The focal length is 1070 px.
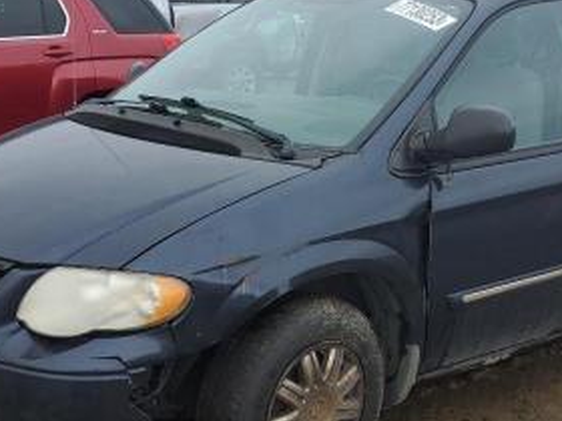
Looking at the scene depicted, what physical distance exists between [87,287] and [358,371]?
3.26ft

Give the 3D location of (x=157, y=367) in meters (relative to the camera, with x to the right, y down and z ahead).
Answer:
(-0.37, 0.47, 3.19)

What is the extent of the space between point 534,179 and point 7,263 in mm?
2008

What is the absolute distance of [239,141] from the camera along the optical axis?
3820 mm

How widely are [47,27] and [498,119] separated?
4979 mm

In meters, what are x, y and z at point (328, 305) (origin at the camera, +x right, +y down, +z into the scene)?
(0.16, 0.31, 3.52)

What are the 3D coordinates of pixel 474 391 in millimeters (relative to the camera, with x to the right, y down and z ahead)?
(864, 810, 4730)

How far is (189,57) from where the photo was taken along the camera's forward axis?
476 centimetres

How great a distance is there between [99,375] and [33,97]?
4.95 metres

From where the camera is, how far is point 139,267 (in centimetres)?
319

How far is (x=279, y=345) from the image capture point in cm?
334

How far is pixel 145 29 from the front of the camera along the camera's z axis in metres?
8.37

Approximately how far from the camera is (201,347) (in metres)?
3.22

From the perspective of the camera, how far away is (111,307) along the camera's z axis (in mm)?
3166

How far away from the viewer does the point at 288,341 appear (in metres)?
3.36

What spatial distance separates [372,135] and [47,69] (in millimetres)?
4557

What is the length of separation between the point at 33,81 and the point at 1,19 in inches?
19.2

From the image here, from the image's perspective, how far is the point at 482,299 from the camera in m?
4.00
